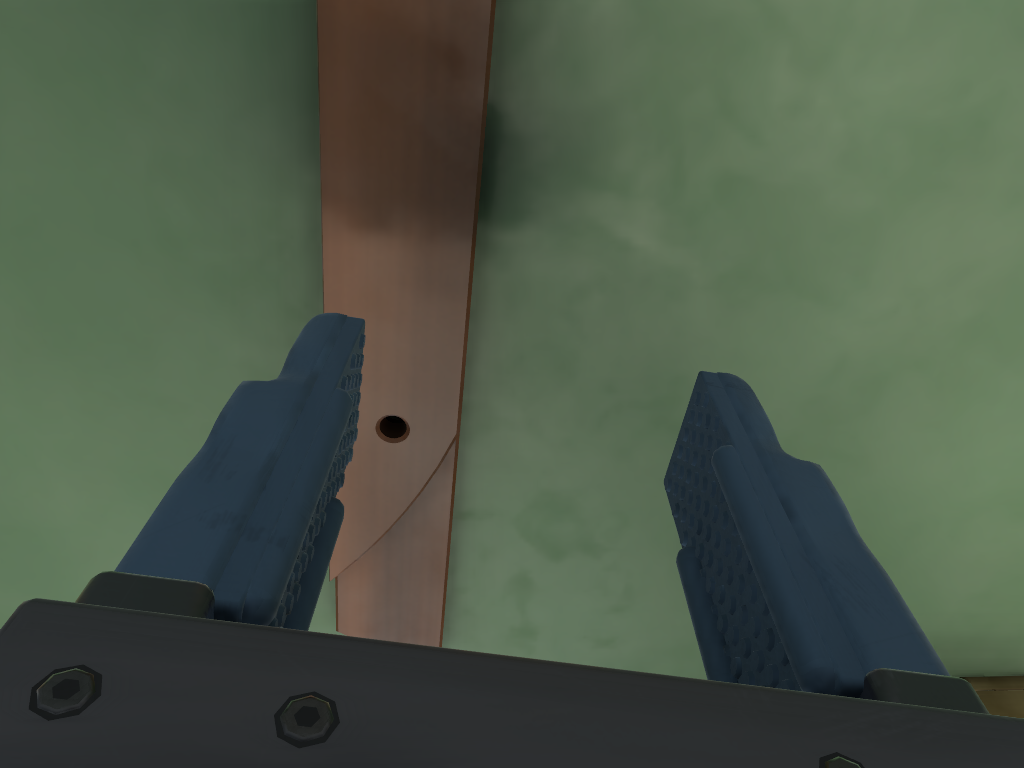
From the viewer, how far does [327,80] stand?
7.98 inches

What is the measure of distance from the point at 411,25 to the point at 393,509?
0.530 ft

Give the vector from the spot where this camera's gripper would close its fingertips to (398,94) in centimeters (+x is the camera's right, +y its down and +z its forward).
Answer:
(-3.3, -8.3, 5.1)

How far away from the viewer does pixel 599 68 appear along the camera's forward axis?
8.85 inches

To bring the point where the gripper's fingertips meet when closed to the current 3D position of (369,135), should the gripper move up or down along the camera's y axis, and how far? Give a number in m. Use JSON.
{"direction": "up", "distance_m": 0.073}

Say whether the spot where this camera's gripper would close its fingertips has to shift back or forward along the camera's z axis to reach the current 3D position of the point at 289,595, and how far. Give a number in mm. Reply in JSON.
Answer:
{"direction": "back", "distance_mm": 48}

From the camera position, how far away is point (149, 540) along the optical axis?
0.084 m

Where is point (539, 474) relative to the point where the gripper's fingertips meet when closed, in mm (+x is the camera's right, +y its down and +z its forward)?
(9, 32, 146)

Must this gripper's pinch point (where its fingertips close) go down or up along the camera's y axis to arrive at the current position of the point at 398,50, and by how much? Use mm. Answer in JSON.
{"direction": "up", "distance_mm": 92}

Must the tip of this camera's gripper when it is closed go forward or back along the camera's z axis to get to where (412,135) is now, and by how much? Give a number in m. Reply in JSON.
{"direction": "forward", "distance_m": 0.057}

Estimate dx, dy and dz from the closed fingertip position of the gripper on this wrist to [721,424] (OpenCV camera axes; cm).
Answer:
(3.4, 0.3, -2.1)

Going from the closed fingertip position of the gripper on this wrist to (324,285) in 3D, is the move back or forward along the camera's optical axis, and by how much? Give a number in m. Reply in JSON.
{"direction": "forward", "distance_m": 0.079}

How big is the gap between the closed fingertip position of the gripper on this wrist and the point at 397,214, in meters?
0.094

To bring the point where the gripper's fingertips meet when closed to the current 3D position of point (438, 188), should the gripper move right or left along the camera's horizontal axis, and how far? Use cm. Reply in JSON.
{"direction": "left", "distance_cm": 2.3}

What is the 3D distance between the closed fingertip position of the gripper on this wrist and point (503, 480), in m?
0.151

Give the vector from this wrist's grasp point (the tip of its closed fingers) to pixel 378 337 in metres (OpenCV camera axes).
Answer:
(-0.045, -0.019, 0.088)

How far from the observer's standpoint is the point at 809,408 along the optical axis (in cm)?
28.6

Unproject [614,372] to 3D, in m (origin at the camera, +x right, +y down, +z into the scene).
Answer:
(0.038, -0.004, 0.277)

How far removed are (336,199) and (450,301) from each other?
0.149ft

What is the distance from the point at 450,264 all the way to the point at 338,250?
0.111ft
